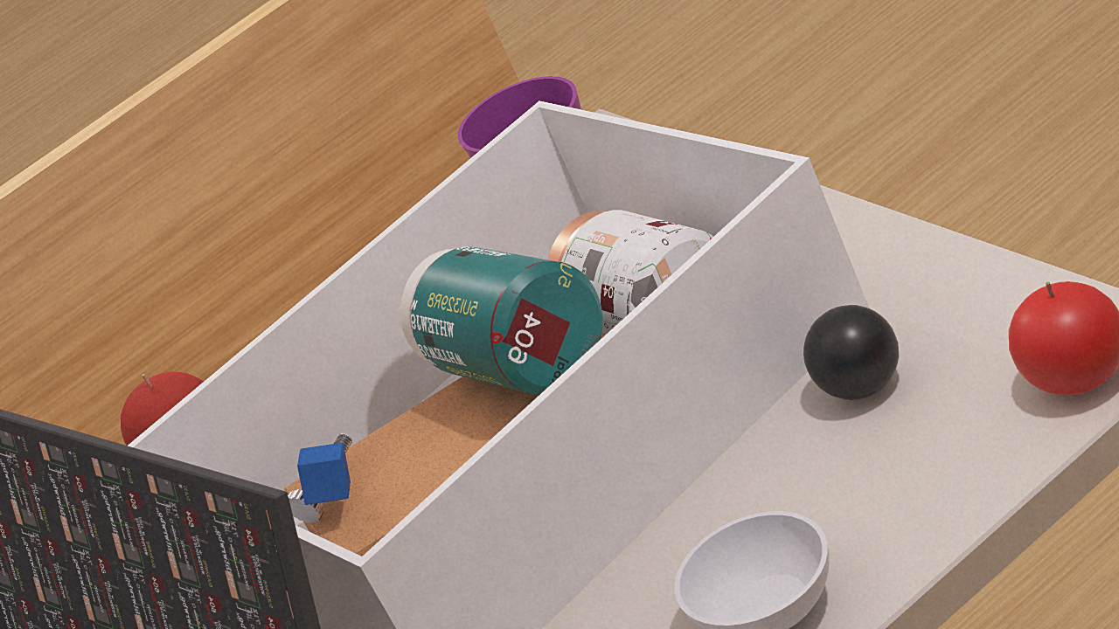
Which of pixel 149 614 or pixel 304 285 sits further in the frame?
pixel 304 285

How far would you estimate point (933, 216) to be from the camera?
289.0 centimetres

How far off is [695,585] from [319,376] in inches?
13.67

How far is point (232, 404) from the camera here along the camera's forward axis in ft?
5.122

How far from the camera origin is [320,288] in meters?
1.589

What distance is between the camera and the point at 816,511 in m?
1.410

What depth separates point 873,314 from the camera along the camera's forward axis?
145.8 cm

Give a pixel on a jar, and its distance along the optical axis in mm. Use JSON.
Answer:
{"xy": [500, 316], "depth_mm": 1462}

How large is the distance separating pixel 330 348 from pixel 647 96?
72.55 inches

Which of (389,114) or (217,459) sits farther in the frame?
(389,114)

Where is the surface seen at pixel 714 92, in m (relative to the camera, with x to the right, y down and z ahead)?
(0.210, -0.301, 3.331)

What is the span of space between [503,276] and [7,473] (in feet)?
1.027

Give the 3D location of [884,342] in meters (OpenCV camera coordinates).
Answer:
(0.191, 0.016, 1.448)

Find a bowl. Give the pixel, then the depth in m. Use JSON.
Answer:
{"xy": [754, 573], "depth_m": 1.377}

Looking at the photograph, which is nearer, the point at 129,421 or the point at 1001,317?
the point at 1001,317

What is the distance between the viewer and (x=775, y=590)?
136.2 centimetres

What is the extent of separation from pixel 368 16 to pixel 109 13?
2.602m

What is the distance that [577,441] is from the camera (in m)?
1.410

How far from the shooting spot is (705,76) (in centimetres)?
337.7
